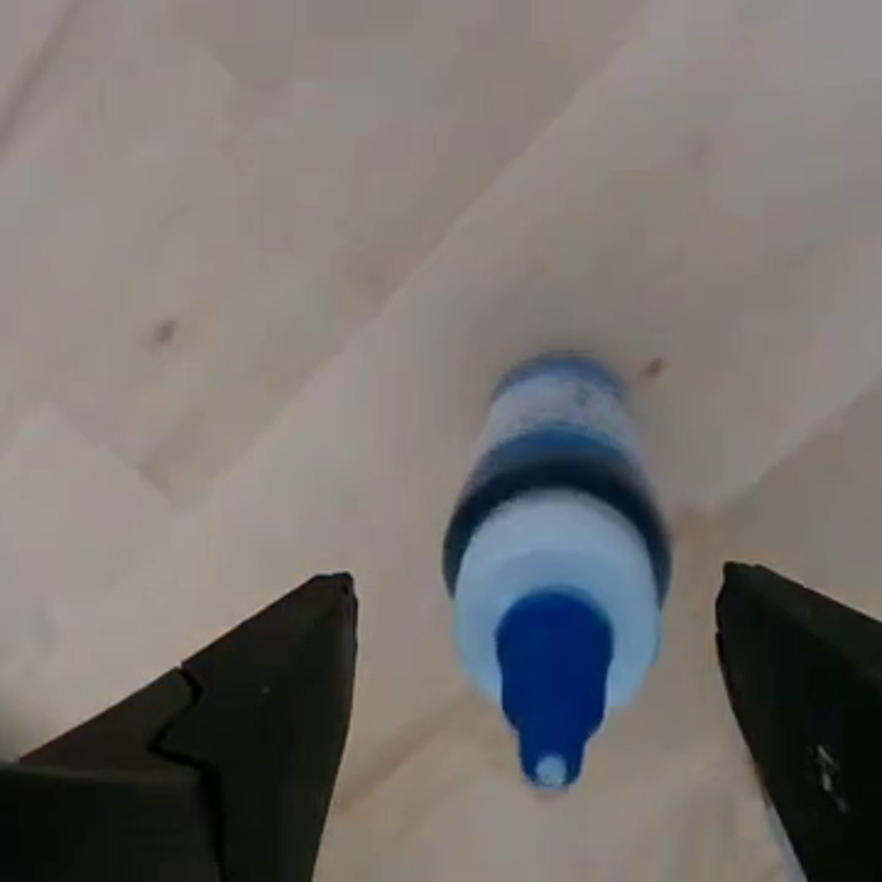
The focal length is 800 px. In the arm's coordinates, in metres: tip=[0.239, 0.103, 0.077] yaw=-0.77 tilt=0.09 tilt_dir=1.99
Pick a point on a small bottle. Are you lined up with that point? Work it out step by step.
Small bottle: pixel (557, 537)
Where the gripper would land: (531, 587)
Error right in the picture ≈ 0.003 m
Error up in the picture ≈ 0.010 m
Picture right, in the arm's axes = (cos(yaw), sin(yaw)) = (cos(-0.77), sin(-0.77)) = (0.718, -0.696)
Picture up, in the arm's axes = (-sin(yaw), cos(yaw)) = (0.696, 0.718)
Move = error right × picture right + error up × picture up = 0.003 × (0.718, -0.696) + 0.010 × (0.696, 0.718) = (0.009, 0.005) m
Target = tip + move = (0.239, 0.103) + (0.009, 0.005) = (0.248, 0.108) m
Distance to move = √(0.009² + 0.005²) = 0.010 m
Lined up (within 0.02 m)? 0.010 < 0.02, so yes
